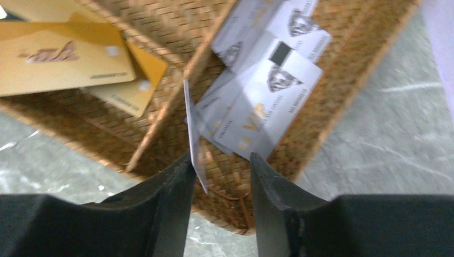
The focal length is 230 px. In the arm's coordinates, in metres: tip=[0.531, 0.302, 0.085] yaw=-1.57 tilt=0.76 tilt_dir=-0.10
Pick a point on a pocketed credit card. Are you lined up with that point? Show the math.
Pocketed credit card: pixel (271, 98)
Where the gripper would land, going straight down: (219, 140)
Offset right in the image ≈ 0.047 m
Offset up in the image ≈ 0.038 m
Image right, in the arm's axes = (cos(yaw), sin(yaw)) = (cos(-1.57), sin(-1.57)) = (0.001, -1.000)
Image up, in the arm's axes = (-sin(yaw), cos(yaw)) = (1.000, 0.001)
Move = offset right × image right + offset up × image up = 0.047 × (0.001, -1.000) + 0.038 × (1.000, 0.001) = (0.038, -0.047) m
Goal = tip + move = (0.531, 0.302) + (0.038, -0.047) = (0.569, 0.255) m
Distance to move = √(0.038² + (-0.047)²) = 0.060 m
Lined up (within 0.02 m)? 0.060 ≥ 0.02, so no
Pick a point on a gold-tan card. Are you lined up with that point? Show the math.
Gold-tan card: pixel (70, 54)
Where the gripper would land, going straight down: (219, 140)
Offset right in the image ≈ -0.109 m
Offset up in the image ≈ 0.070 m
Image right, in the arm's axes = (cos(yaw), sin(yaw)) = (cos(-1.57), sin(-1.57)) = (0.001, -1.000)
Image up, in the arm's axes = (-sin(yaw), cos(yaw)) = (1.000, 0.001)
Move = offset right × image right + offset up × image up = -0.109 × (0.001, -1.000) + 0.070 × (1.000, 0.001) = (0.070, 0.109) m
Goal = tip + move = (0.531, 0.302) + (0.070, 0.109) = (0.601, 0.411) m
Distance to move = √(0.070² + 0.109²) = 0.130 m
Lined up (within 0.02 m)? 0.130 ≥ 0.02, so no
